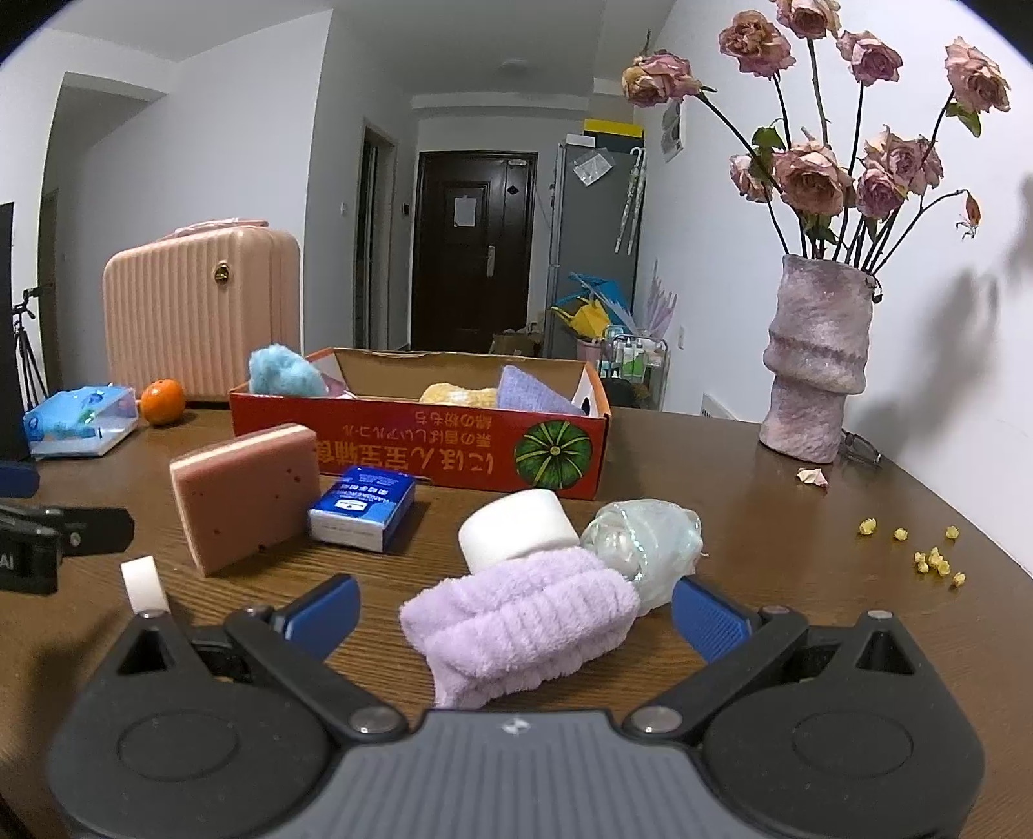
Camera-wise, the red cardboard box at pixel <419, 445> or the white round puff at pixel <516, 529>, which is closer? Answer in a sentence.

In the depth comparison of the red cardboard box at pixel <419, 445> and the white round puff at pixel <516, 529>, the closer one is the white round puff.

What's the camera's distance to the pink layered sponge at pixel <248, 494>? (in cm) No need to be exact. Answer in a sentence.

The range from the camera to the pink layered sponge at pixel <248, 494> is 26 cm.

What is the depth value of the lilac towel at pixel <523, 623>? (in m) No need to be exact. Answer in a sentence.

The estimated depth of the lilac towel at pixel <523, 623> from the camera is 0.19 m.

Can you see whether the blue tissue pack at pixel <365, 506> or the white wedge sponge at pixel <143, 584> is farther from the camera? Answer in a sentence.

Of the blue tissue pack at pixel <365, 506> and the white wedge sponge at pixel <143, 584>, the camera is farther from the blue tissue pack.

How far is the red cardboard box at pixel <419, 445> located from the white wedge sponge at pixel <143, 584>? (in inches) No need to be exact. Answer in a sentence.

The actual distance between the red cardboard box at pixel <419, 445> and the white wedge sponge at pixel <143, 584> is close to 9 in.

